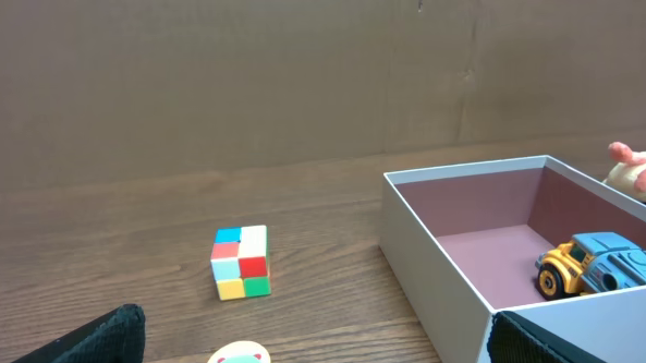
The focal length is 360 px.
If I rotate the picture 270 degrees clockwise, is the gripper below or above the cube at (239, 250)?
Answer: Above.
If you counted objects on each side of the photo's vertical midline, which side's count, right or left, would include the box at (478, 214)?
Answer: Right.
